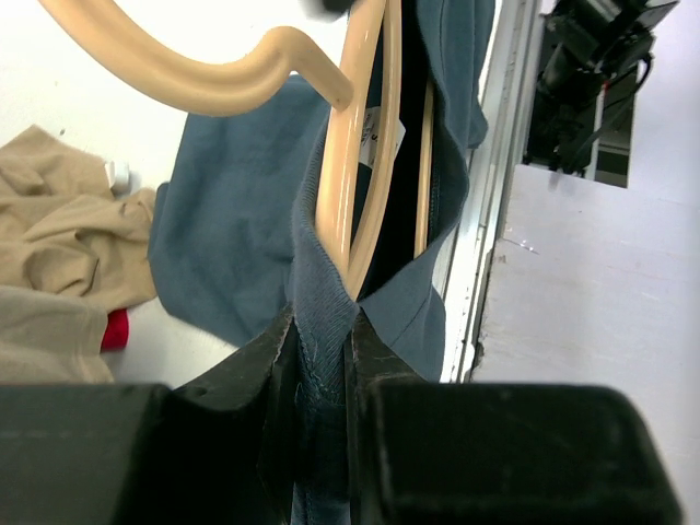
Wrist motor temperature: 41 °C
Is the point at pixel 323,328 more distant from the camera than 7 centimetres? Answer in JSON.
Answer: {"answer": true}
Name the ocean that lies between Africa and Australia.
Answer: The Indian Ocean lies between Africa and Australia.
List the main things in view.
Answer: hanger, dark blue-grey cloth, beige cloth, black gripper
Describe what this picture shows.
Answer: A black gripper holds dark blue-grey fabric with a peach-coloured plastic hanger in it, above a white surface with more cloth lying on it.
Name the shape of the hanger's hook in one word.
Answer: curved
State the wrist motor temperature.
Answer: 41 °C
